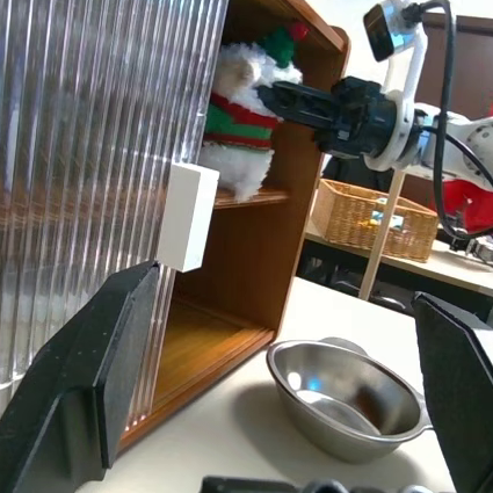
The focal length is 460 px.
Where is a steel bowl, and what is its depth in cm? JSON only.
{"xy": [347, 401], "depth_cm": 44.0}
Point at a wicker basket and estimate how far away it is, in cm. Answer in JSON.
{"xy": [347, 212], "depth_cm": 112.5}
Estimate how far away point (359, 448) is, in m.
0.35
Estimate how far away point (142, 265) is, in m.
0.10
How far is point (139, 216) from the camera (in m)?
0.25
